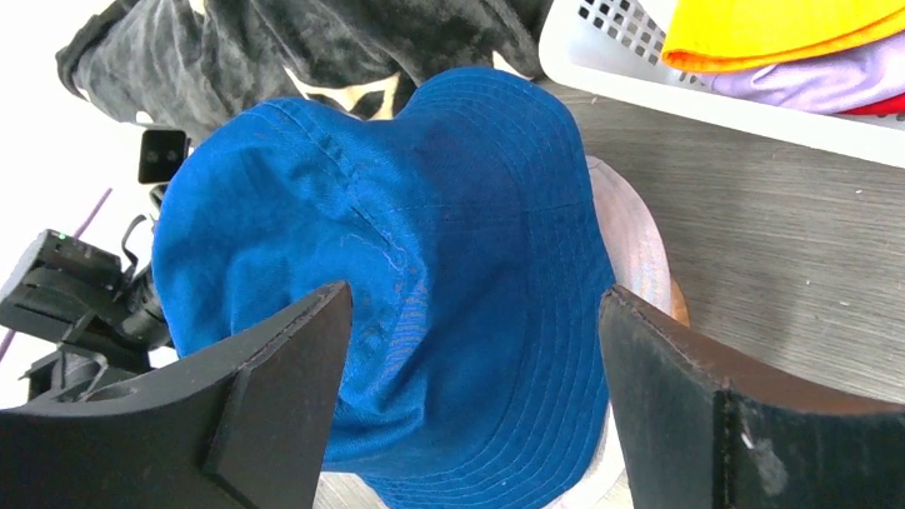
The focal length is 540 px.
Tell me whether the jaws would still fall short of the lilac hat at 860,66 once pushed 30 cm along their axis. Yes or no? no
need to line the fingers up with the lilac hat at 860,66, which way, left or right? right
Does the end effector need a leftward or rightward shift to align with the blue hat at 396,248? left
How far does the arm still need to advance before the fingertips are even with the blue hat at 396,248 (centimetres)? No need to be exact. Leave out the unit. 4
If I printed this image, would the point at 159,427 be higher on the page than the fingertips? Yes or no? no
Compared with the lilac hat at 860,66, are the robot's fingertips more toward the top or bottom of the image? bottom
